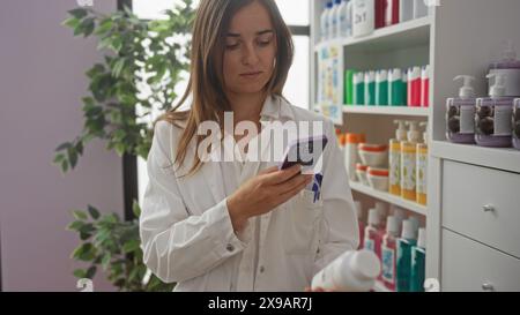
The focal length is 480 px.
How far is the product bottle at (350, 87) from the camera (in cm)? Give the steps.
Edges: (350, 69), (347, 104)
Actual size: about 12.5 cm
Size in the image = sqrt((350 - 347)^2 + (104 - 69)^2) = 35 px
Distance from the camera = focal length * actual size / size in the image = 480 * 12.5 / 35 = 171.4 cm
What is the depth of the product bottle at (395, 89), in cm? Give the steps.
Edges: (396, 68), (396, 106)
Actual size: about 11.0 cm
Size in the image = 106 - 68 = 38 px
Distance from the camera = focal length * actual size / size in the image = 480 * 11.0 / 38 = 138.9 cm
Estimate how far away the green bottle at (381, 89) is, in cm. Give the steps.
Edges: (381, 69), (381, 105)
Actual size: about 11.1 cm
Size in the image = 105 - 69 = 36 px
Distance from the camera = focal length * actual size / size in the image = 480 * 11.1 / 36 = 148.0 cm
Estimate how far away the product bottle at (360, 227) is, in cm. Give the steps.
Edges: (358, 200), (362, 247)
Actual size: about 17.0 cm
Size in the image = sqrt((362 - 358)^2 + (247 - 200)^2) = 47 px
Distance from the camera = focal length * actual size / size in the image = 480 * 17.0 / 47 = 173.6 cm
